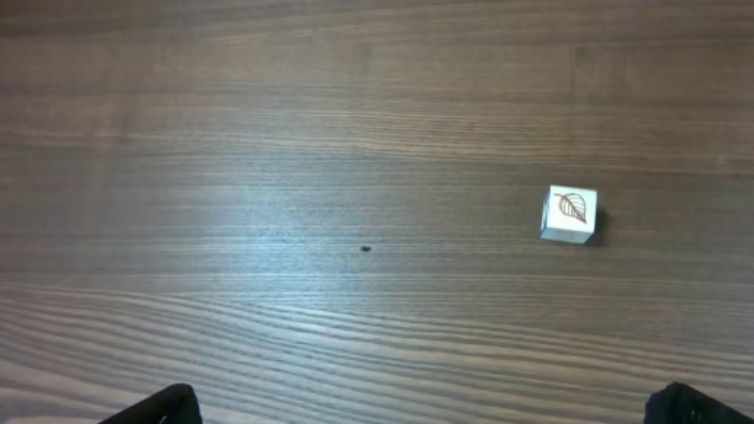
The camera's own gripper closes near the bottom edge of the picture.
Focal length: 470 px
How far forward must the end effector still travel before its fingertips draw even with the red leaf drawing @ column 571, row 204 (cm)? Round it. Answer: 21
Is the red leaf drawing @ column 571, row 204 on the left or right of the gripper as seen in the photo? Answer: right
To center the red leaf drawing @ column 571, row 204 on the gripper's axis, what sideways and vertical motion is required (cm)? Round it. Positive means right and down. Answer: (9, 4)
